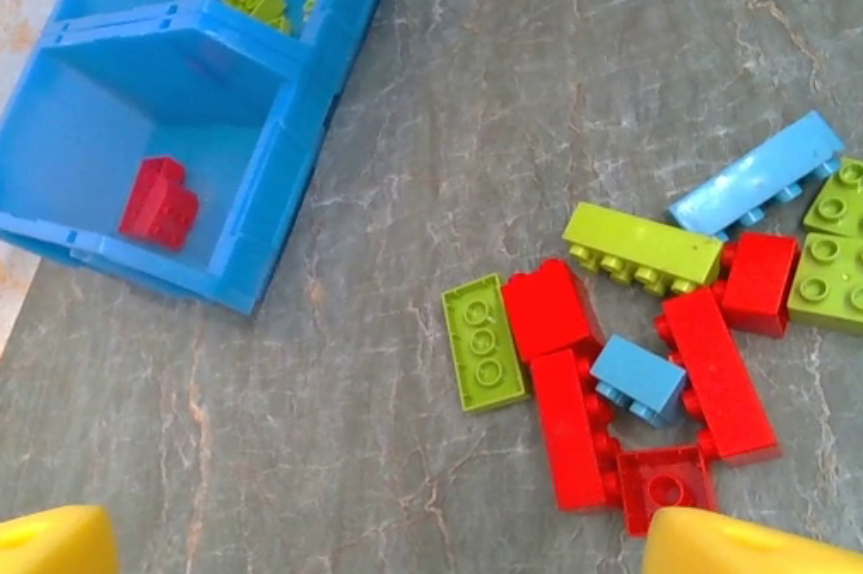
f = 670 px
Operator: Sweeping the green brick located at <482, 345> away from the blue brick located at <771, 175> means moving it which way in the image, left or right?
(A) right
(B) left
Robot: (B) left
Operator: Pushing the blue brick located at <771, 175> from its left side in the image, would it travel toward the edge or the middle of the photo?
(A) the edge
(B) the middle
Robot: (A) the edge
